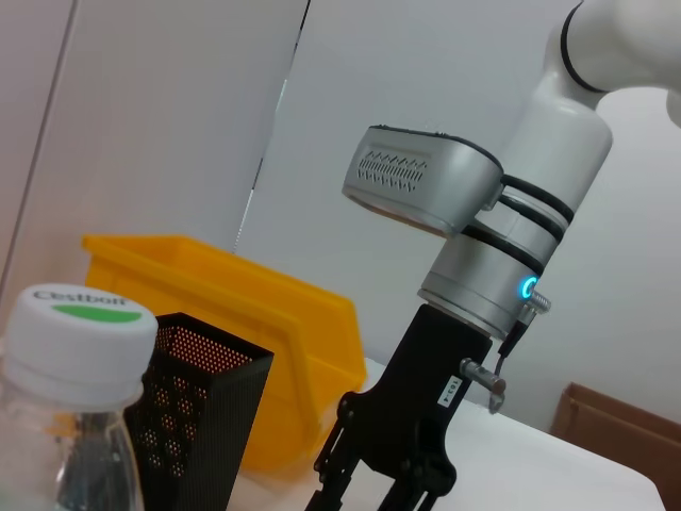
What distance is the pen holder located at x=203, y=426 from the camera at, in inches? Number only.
13.0
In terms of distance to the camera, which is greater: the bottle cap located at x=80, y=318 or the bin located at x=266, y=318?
bin
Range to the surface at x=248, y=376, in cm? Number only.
36.0
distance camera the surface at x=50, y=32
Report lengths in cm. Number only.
50.4
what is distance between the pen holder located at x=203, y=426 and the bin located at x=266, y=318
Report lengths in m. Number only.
0.123
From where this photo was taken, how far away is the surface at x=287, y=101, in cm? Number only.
89.0
